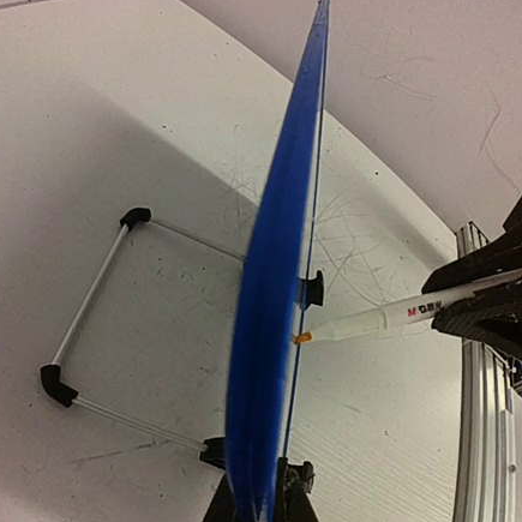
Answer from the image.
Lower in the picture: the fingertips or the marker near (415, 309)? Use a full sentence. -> The fingertips are lower in the picture.
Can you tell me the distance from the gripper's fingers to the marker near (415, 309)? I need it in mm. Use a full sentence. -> Right now, the marker near (415, 309) is 96mm from the gripper tips.
